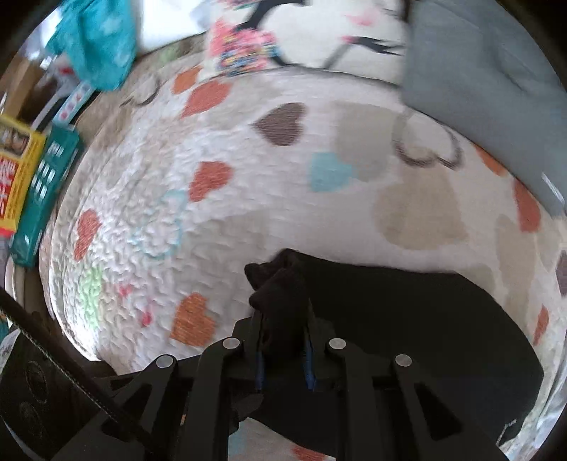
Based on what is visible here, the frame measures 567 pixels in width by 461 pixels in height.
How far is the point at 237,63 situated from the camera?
0.27m

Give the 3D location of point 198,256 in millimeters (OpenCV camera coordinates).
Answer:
(-91, 13, 230)

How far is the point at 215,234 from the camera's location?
0.23 m

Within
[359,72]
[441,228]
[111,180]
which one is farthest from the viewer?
[111,180]

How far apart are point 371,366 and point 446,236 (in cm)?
18.6

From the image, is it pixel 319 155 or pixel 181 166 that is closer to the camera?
pixel 319 155

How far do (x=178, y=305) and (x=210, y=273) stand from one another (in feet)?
0.17

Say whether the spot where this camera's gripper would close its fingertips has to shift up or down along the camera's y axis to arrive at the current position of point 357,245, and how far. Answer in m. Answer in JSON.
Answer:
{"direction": "up", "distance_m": 0.036}

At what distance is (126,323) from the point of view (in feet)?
0.70

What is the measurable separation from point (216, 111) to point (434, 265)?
1.171 feet

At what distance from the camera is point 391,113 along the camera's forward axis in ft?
0.76

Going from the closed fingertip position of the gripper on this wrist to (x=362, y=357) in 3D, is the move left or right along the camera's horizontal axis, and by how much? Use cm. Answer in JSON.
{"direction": "right", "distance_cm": 2.9}

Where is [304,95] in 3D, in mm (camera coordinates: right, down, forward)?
(36, -216, 262)

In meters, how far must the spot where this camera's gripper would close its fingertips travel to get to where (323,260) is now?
0.08

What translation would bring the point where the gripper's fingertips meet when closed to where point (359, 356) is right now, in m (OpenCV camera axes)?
(0.028, 0.005, -0.060)

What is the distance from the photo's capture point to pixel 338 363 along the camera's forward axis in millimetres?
71

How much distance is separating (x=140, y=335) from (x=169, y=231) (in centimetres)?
13.5

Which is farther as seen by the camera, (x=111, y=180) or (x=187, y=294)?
(x=111, y=180)

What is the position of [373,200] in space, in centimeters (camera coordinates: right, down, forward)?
(9.7, -4.6, 21.0)

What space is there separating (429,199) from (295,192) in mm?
152

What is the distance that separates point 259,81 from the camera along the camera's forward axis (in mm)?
283

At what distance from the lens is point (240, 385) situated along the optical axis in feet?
0.21

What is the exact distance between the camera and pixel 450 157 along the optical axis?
0.20 metres

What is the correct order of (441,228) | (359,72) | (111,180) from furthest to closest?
(111,180)
(359,72)
(441,228)

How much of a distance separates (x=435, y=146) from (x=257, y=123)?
0.24 meters

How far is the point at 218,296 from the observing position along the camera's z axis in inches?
8.39

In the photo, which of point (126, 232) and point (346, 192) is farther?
point (126, 232)
